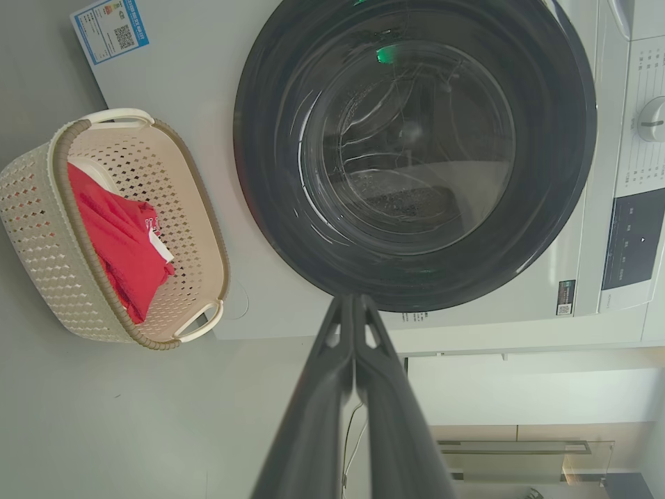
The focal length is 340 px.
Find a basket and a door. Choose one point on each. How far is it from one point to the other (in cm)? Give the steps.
Basket: at (40, 236), depth ≈ 33.3 cm
Door: at (416, 153), depth ≈ 50.8 cm
Offset across the image ≈ 43.7 cm
Depth offset = 50.8 - 33.3 = 17.5 cm
Straight-line distance = sqrt(offset across the image^2 + depth offset^2) = sqrt(43.7^2 + 17.5^2) = 47.1 cm
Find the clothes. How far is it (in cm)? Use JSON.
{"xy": [120, 240], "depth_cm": 42.3}
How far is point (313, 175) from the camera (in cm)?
51.3
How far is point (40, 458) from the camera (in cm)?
40.1
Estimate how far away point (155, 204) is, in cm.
50.8
